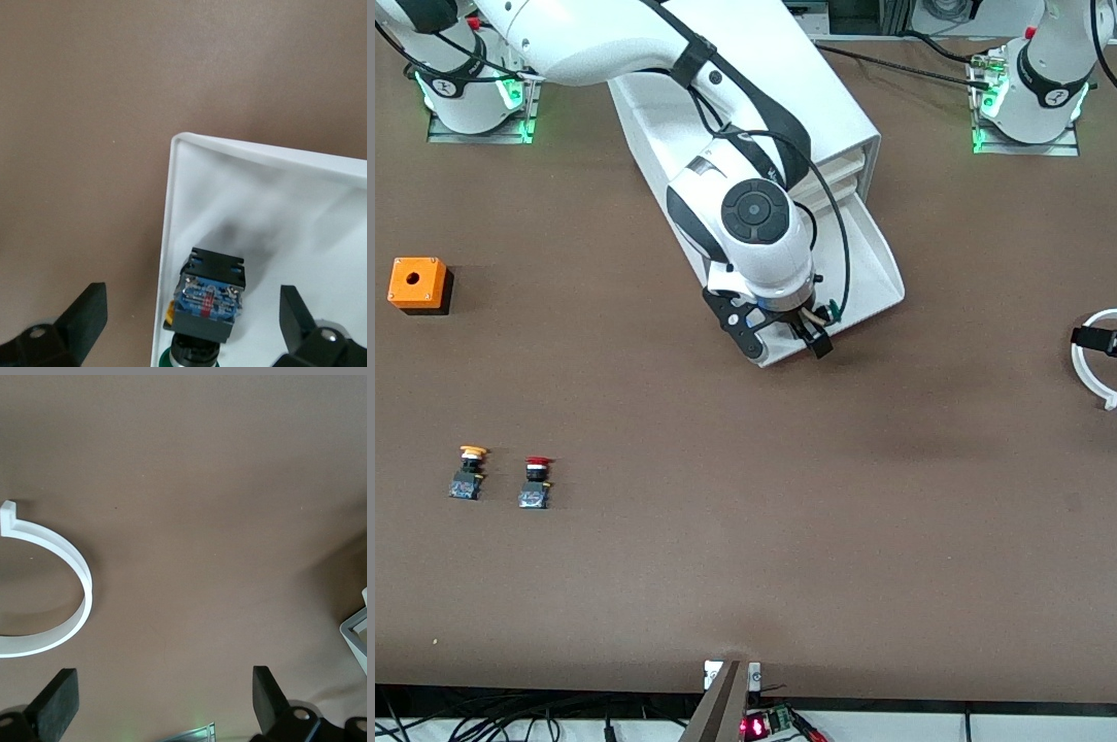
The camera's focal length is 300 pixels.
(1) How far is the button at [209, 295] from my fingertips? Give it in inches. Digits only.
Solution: 0.3
